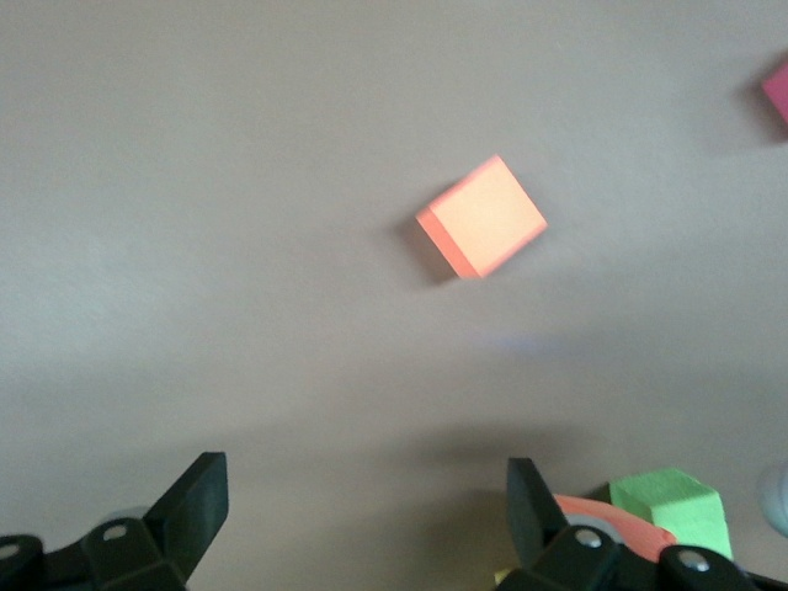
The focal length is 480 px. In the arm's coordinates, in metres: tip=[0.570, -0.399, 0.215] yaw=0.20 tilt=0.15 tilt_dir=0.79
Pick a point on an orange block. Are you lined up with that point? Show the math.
Orange block: at (485, 218)
Going straight down, the gripper lands at: (352, 377)
Offset right in the image ~ 0.093 m
Offset up in the image ~ 0.117 m
Image right, in the arm's axes = (cos(yaw), sin(yaw)) = (cos(0.20), sin(0.20)) = (0.980, 0.199)
Image up, in the arm's axes = (-sin(yaw), cos(yaw)) = (-0.199, 0.980)
Move = offset right * image right + offset up * image up = 0.093 * (0.980, 0.199) + 0.117 * (-0.199, 0.980) = (0.068, 0.133) m
New position = tip + move = (0.570, -0.399) + (0.068, 0.133) = (0.638, -0.266) m
Length of the move = sqrt(0.068**2 + 0.133**2) = 0.149 m
Lined up (within 0.02 m)? 0.149 >= 0.02, so no
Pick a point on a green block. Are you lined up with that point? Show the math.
Green block: at (666, 498)
Going straight down, the gripper lands at: (352, 377)
Offset right in the image ~ 0.242 m
Offset up in the image ~ -0.098 m
Image right, in the arm's axes = (cos(yaw), sin(yaw)) = (cos(0.20), sin(0.20)) = (0.980, 0.199)
Image up, in the arm's axes = (-sin(yaw), cos(yaw)) = (-0.199, 0.980)
Move = offset right * image right + offset up * image up = 0.242 * (0.980, 0.199) + (-0.098) * (-0.199, 0.980) = (0.257, -0.048) m
New position = tip + move = (0.570, -0.399) + (0.257, -0.048) = (0.827, -0.447) m
Length of the move = sqrt(0.257**2 + (-0.048)**2) = 0.261 m
Lined up (within 0.02 m)? 0.261 >= 0.02, so no
